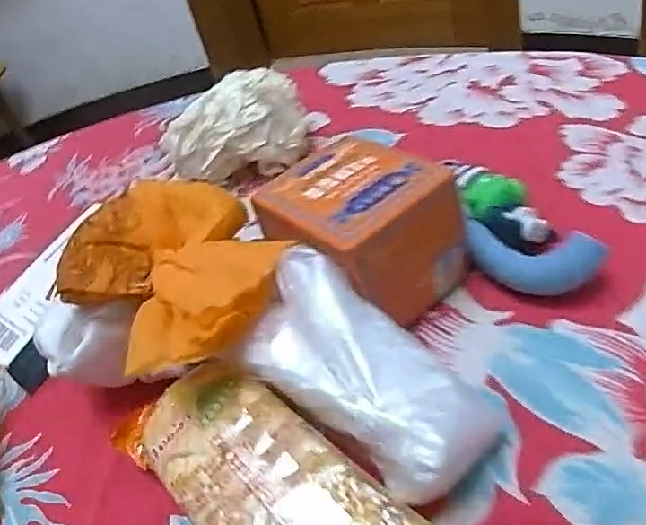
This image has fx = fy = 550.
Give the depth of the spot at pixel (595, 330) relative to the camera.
The spot at pixel (595, 330) lies at roughly 15.5 centimeters from the camera.
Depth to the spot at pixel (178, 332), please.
In this image, the depth of the spot at pixel (178, 332) is roughly 14.0 centimeters.
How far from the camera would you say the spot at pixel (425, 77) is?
The range from the camera to the spot at pixel (425, 77) is 31.7 centimeters.
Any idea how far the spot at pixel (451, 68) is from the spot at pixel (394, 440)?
Measured in 3D, the distance from the spot at pixel (451, 68) to the spot at pixel (394, 440) is 27.0 centimeters.
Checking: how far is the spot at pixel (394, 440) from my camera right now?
Along the camera's viewing axis, the spot at pixel (394, 440) is 11.5 centimeters out.
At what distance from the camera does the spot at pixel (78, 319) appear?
The spot at pixel (78, 319) has a depth from the camera of 16.0 centimeters.
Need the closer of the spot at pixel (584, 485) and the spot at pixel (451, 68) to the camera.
Comparing the spot at pixel (584, 485) with the spot at pixel (451, 68), the nearer to the camera is the spot at pixel (584, 485).
